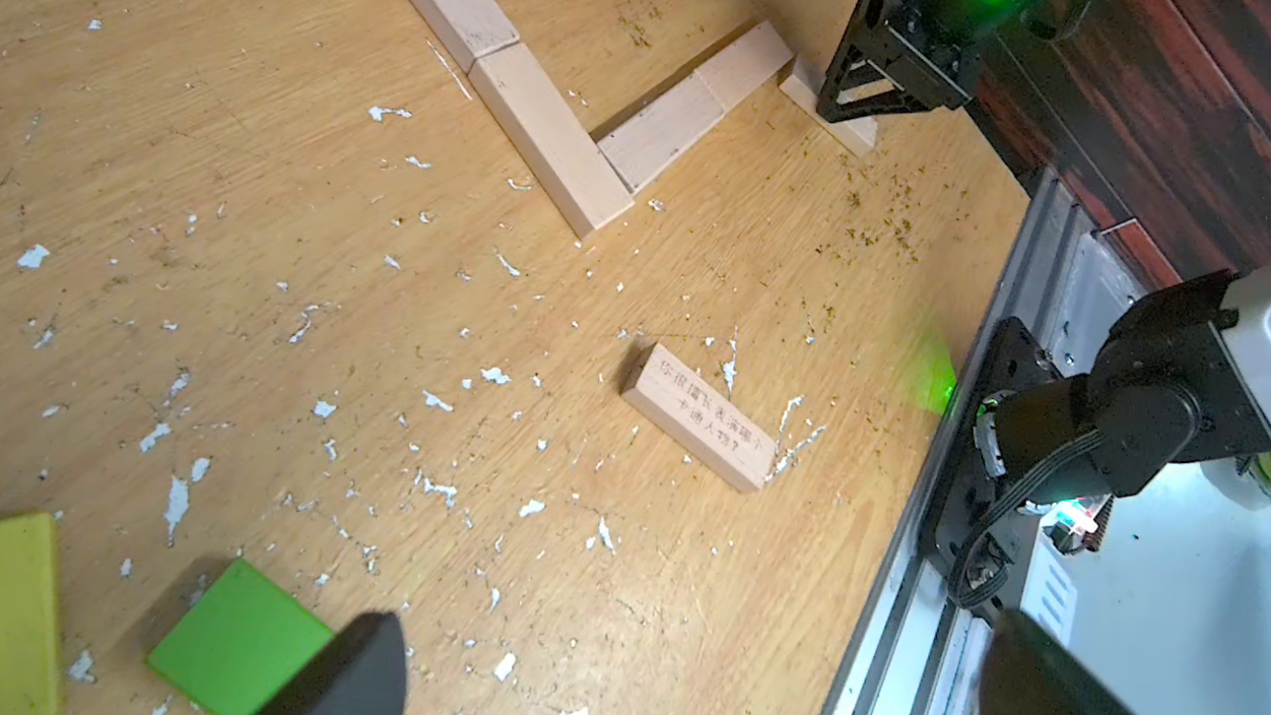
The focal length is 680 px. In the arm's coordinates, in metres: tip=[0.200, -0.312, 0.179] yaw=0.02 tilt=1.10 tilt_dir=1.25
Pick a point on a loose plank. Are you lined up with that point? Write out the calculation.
Loose plank: at (697, 417)
Spot straight below the gripper: (384, 669)
Gap right in the picture ~ 0.111 m
Gap up in the picture ~ 0.091 m
Picture right, in the arm's axes = (cos(yaw), sin(yaw)) = (cos(0.02), sin(0.02)) = (1.000, 0.020)
Picture up, in the arm's axes = (-sin(yaw), cos(yaw)) = (-0.020, 1.000)
Move = gap right * picture right + gap up * picture up = 0.111 * (1.000, 0.020) + 0.091 * (-0.020, 1.000) = (0.109, 0.093) m
New position = tip + move = (0.200, -0.312) + (0.109, 0.093) = (0.309, -0.219) m
Distance to move = sqrt(0.109**2 + 0.093**2) = 0.143 m
Lined up (within 0.02 m)? 0.143 >= 0.02, so no
